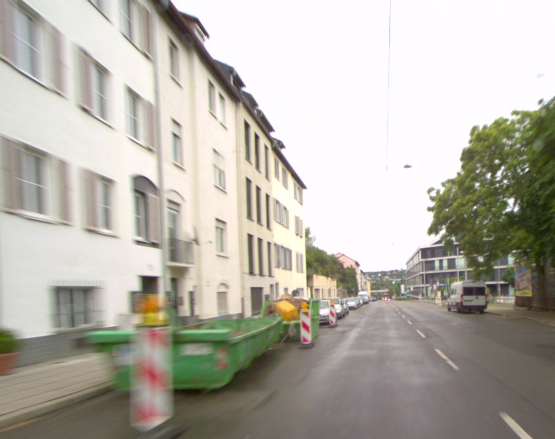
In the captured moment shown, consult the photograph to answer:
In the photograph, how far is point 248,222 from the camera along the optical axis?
2390cm

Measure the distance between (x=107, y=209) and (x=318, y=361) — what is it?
8043mm

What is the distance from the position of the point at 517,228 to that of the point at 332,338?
14.2 m

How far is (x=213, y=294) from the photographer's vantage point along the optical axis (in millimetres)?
18991

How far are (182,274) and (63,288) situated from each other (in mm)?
5986

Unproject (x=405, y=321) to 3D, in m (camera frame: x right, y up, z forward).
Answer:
(8.08, -6.34, 23.17)

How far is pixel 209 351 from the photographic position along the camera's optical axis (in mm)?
6117

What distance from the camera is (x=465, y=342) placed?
12117mm

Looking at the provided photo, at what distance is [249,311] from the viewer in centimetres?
2244

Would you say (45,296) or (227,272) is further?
(227,272)

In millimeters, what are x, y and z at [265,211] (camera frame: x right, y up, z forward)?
(-484, 410, 27288)

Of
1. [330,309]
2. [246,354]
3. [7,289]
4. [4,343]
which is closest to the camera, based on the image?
[246,354]

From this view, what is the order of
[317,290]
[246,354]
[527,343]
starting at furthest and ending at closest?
[317,290] → [527,343] → [246,354]

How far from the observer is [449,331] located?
15932 mm

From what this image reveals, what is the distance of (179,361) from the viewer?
6198 millimetres

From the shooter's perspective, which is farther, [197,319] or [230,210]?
[230,210]

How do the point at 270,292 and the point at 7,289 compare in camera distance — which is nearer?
the point at 7,289

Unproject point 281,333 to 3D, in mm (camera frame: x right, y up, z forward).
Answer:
(125, -3452, 11832)

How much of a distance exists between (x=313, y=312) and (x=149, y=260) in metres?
5.86

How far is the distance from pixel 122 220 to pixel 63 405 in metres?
7.67

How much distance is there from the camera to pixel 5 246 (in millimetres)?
10208

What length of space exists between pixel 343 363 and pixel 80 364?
6.54 meters

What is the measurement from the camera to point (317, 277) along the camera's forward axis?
46.2 m
